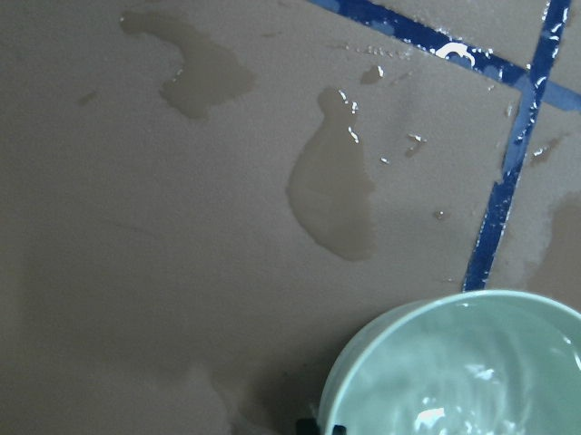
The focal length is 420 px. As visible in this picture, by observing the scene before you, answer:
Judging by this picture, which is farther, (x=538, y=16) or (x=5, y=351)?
(x=538, y=16)

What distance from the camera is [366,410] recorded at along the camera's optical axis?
0.551 ft

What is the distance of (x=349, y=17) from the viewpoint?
168 mm

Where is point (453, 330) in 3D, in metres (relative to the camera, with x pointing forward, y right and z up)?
(0.174, 0.067, -0.045)

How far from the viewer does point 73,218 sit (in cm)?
15.4

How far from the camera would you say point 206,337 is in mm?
162

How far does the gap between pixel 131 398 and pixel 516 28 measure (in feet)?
0.711

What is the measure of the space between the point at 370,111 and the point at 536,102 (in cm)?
7.4

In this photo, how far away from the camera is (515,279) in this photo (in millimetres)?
181

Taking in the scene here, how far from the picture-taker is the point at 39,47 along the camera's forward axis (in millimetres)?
151

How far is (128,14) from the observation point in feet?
0.508

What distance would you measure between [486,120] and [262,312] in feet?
0.400

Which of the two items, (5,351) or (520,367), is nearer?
(5,351)

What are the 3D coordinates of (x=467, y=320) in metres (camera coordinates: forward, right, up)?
(0.173, 0.072, -0.041)

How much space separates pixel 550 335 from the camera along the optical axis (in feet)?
0.564

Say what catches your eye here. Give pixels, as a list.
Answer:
- water (472, 381)

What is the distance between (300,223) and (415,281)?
54 mm
